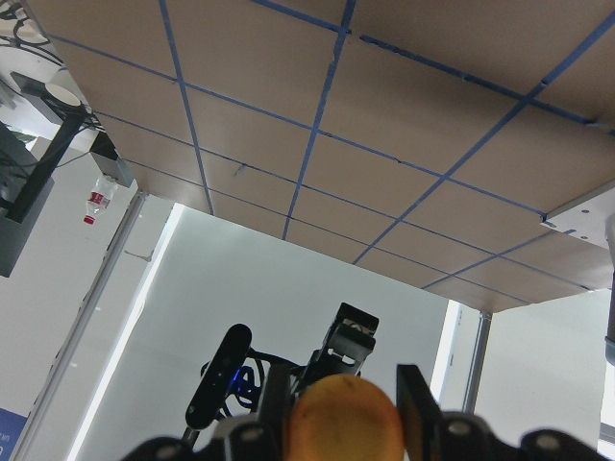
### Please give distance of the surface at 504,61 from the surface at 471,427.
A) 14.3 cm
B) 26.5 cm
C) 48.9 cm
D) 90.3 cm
C

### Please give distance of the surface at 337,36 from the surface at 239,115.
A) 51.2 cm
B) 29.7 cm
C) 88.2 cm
B

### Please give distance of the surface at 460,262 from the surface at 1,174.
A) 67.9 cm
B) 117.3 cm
B

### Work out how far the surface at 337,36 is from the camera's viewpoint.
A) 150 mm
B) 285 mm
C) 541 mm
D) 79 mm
C

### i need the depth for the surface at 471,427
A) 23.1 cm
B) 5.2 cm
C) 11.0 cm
C

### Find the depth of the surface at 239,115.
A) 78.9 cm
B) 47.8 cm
A

